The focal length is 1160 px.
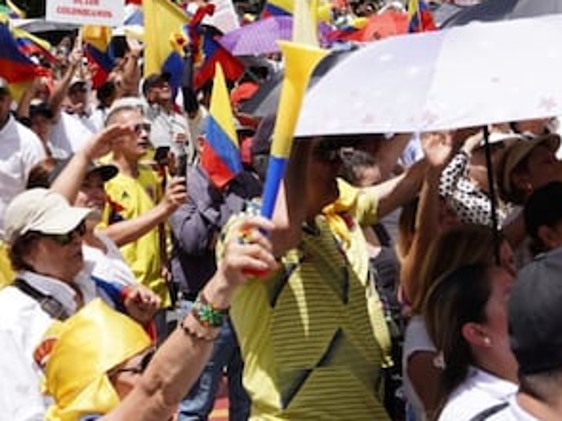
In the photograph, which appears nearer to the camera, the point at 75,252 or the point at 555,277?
the point at 555,277

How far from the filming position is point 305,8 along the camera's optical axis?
3.23 m

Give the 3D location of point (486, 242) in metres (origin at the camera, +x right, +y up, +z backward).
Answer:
(0.60, -0.09, -3.57)

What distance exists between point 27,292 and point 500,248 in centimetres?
146

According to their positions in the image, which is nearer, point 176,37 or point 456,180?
point 456,180

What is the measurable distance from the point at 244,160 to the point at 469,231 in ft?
9.39

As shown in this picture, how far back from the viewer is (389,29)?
10.2 metres

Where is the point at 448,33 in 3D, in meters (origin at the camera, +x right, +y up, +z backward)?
(0.44, 0.47, -3.18)

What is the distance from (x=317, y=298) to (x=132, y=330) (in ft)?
3.53

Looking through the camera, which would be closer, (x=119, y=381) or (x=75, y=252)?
(x=119, y=381)

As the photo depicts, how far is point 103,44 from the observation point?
11.0m

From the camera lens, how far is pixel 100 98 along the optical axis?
10.8m

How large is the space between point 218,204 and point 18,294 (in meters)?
2.56

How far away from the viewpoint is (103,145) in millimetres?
4908

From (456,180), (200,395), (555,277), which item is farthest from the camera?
(200,395)

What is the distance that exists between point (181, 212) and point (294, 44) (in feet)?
11.4

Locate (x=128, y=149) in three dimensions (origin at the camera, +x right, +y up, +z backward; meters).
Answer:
(-0.75, 0.30, -5.71)

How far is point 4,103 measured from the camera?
709 cm

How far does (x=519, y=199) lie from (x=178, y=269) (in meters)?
2.43

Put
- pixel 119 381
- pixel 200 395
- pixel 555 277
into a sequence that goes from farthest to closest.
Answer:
pixel 200 395 > pixel 119 381 > pixel 555 277

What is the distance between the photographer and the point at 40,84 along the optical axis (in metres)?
9.25

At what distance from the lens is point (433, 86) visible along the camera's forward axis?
2917mm

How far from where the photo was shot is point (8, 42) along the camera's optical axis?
23.0 feet
